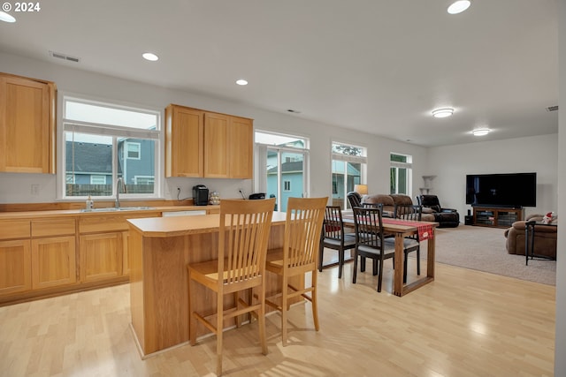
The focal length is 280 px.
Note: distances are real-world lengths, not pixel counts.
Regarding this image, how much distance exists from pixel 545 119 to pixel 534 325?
226 inches

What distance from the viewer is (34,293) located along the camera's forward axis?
2941mm

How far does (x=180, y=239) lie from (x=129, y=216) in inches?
70.0

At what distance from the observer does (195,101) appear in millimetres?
4562

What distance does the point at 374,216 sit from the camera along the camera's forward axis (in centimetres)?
322

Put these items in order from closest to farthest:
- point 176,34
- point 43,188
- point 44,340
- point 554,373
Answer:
point 554,373, point 44,340, point 176,34, point 43,188

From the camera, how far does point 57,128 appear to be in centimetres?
349

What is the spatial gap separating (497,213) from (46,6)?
35.1 ft

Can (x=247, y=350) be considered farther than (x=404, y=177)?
No

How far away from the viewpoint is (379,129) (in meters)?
7.21

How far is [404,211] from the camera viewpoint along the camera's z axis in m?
4.41

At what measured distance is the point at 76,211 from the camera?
3.37 metres

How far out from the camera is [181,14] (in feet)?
8.00

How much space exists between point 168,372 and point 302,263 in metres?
1.17

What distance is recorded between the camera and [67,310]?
8.91ft

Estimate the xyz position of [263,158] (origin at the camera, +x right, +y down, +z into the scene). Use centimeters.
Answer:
(-38, -59, 549)

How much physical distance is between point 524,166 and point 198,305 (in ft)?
32.7

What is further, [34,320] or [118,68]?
[118,68]

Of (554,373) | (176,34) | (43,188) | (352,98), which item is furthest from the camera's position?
(352,98)

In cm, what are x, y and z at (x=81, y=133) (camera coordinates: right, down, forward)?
(-268, -73, 371)

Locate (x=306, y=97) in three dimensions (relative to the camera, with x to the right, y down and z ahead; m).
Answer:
(0.40, -1.54, 4.70)

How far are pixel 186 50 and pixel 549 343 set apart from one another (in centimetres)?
426

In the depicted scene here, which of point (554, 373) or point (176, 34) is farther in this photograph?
point (176, 34)
